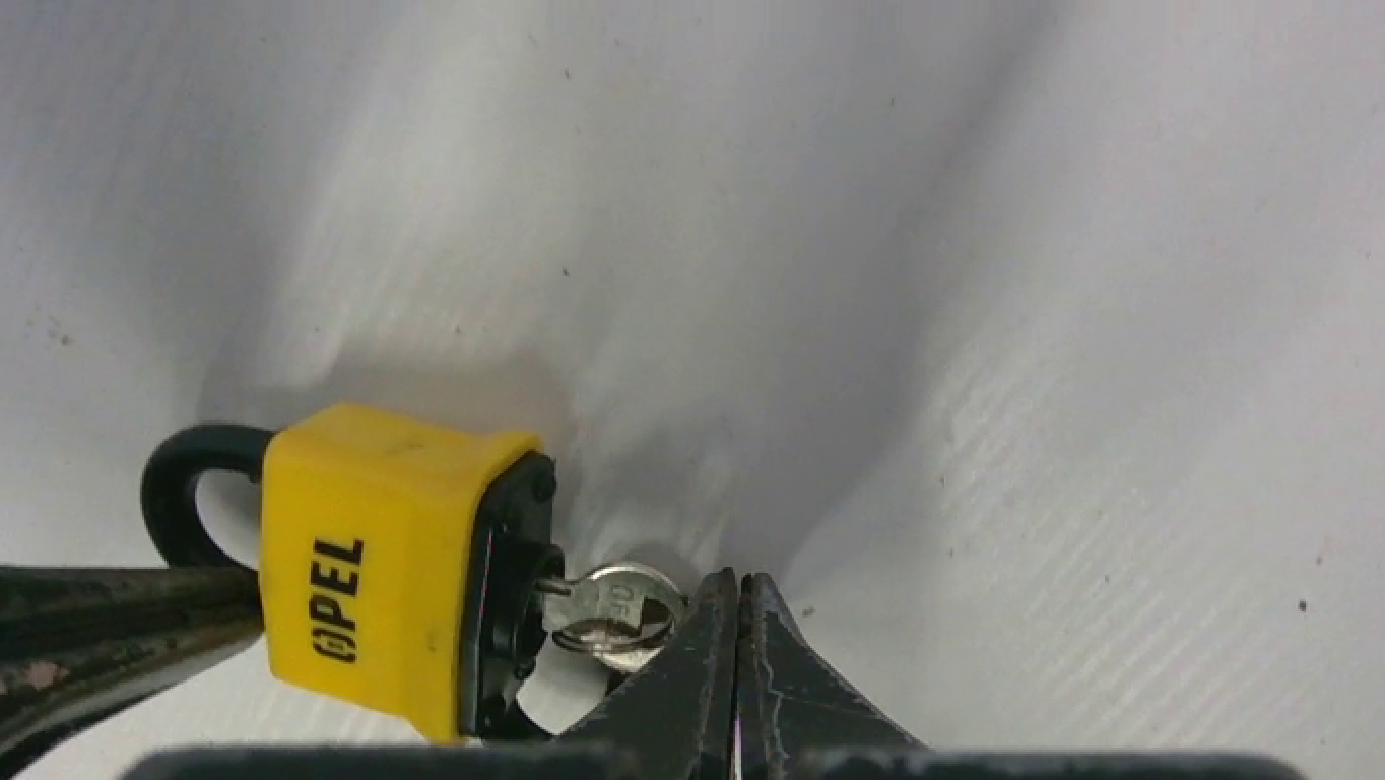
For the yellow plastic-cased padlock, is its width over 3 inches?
no
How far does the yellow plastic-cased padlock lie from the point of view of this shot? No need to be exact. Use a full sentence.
The yellow plastic-cased padlock sits 5 inches from the camera.
